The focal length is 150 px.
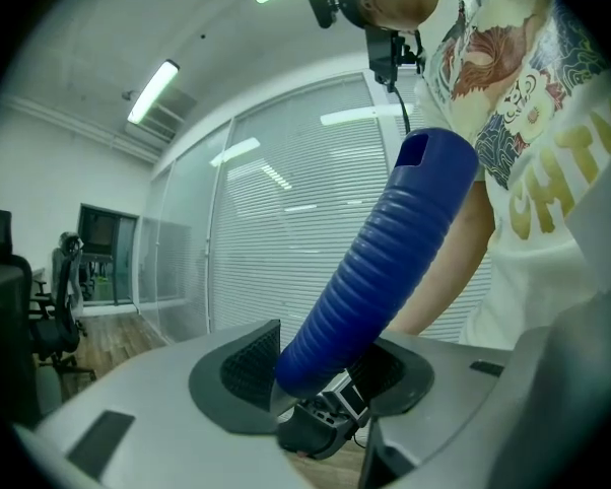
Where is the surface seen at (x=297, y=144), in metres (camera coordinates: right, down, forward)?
(-0.052, -0.660, 0.912)

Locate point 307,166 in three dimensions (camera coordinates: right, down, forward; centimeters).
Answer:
(0.8, -46.5, 86.4)

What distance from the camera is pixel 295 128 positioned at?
3.076ft

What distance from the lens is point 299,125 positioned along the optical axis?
929 millimetres

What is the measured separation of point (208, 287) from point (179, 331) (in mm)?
882

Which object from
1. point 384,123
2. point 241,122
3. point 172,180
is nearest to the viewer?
point 384,123

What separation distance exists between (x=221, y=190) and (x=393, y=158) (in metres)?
1.241

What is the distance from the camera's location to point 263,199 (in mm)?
960

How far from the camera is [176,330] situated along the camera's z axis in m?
1.292

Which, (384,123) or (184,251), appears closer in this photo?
(384,123)

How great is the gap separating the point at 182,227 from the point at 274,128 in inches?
51.48

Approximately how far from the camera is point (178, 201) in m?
1.473

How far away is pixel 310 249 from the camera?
79.8 cm

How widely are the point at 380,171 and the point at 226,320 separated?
136.1cm

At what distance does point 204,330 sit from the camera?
1.073 metres

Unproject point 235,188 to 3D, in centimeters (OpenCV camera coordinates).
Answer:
(-53.0, -43.1, 108.0)

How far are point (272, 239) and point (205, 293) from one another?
749 millimetres

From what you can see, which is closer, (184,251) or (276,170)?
(276,170)

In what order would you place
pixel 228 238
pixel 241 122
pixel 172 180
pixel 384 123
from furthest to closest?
1. pixel 172 180
2. pixel 241 122
3. pixel 228 238
4. pixel 384 123

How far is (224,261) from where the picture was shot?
1.041m

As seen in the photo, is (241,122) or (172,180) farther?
(172,180)

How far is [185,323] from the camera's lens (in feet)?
3.963

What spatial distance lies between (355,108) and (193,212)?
160.3cm
